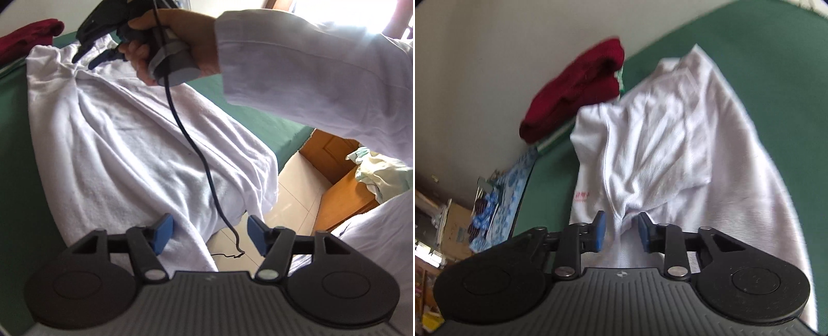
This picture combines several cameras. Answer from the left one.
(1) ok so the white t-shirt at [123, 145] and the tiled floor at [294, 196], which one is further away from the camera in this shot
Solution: The tiled floor.
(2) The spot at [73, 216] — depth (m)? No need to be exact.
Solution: 0.13m.
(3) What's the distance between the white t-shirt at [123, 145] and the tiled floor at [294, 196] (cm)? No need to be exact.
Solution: 133cm.
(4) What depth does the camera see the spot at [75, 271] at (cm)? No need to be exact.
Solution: 5cm.
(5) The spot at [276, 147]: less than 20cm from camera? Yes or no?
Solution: No.
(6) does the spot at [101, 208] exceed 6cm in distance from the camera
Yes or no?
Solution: Yes.
